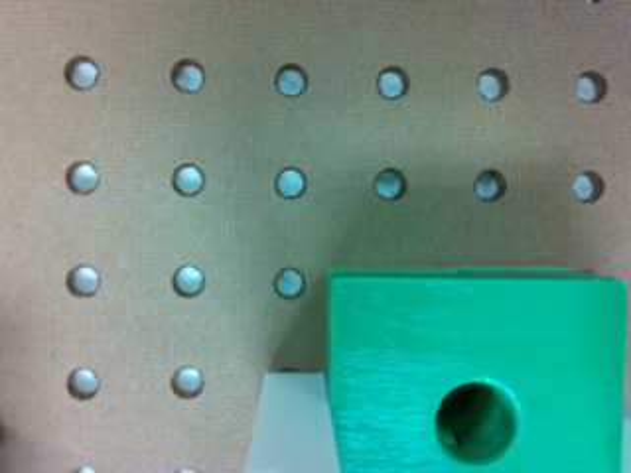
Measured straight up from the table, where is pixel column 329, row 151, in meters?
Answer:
roughly 0.000 m
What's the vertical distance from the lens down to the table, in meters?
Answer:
roughly 0.152 m
